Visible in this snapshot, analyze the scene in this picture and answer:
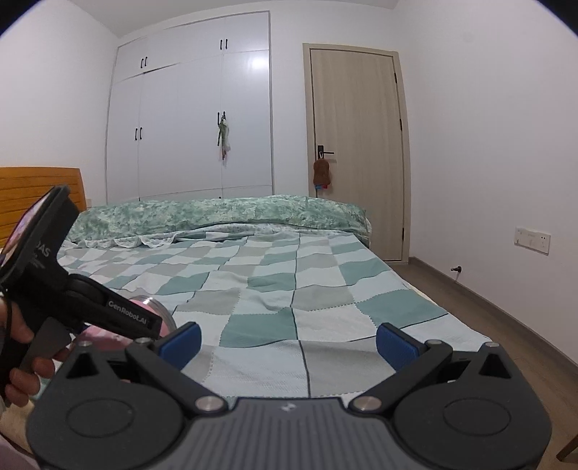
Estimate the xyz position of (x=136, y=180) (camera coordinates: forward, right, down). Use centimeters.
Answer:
(223.0, -151.4, -78.2)

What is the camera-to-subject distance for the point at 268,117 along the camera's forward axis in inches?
83.26

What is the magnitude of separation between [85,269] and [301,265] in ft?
2.243

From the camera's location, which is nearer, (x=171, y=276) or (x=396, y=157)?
(x=171, y=276)

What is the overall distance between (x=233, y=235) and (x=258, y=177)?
4.402 feet

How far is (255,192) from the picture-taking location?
7.446 feet

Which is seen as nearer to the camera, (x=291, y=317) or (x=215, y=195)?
(x=291, y=317)

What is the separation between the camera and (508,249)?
3.590 feet

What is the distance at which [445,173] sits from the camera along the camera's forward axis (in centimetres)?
168.3

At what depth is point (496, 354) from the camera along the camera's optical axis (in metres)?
0.068

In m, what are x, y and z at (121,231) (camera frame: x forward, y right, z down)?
(1.156, -0.850, -0.143)

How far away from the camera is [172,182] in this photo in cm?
223.9

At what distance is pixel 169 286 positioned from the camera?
1.823 ft

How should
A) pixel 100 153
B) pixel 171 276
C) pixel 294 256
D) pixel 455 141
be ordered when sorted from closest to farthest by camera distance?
1. pixel 171 276
2. pixel 294 256
3. pixel 455 141
4. pixel 100 153

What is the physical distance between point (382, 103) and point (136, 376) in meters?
2.631

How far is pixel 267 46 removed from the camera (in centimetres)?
193.5

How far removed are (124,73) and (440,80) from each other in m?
3.032

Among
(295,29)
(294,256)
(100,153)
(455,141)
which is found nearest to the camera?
(294,256)

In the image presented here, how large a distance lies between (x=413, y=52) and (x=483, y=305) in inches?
86.22

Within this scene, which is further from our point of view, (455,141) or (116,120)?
(116,120)

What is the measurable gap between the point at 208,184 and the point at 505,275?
7.653ft

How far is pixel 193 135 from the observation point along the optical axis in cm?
214.3

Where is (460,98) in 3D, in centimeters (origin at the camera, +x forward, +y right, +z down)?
(128.5, 112.7, -108.1)
